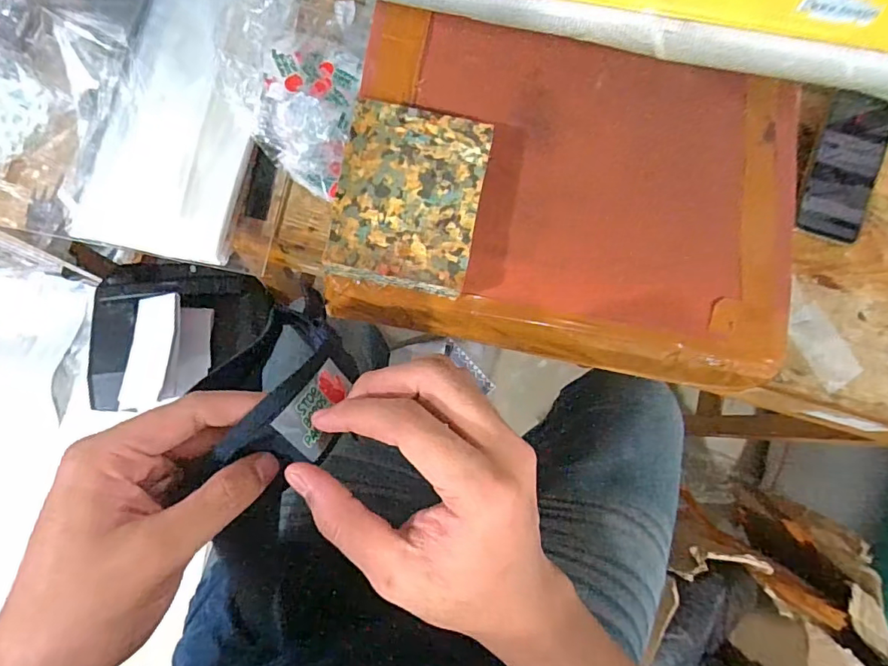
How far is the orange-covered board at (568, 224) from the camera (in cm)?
44.0
